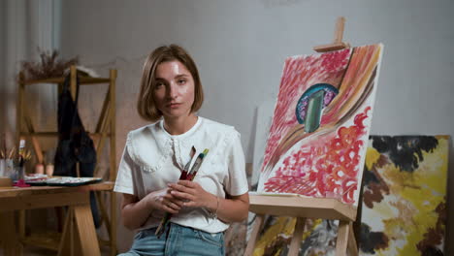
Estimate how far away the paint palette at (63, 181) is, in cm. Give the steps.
Opposite edges: (25, 181), (101, 181)
Actual span ≈ 31.0 cm
Span in pixels = 101 - 25 = 76 px
Focal length ≈ 480 px
Distance from the camera = focal length × actual span / span in pixels = 480 × 31.0 / 76 = 195.8 cm
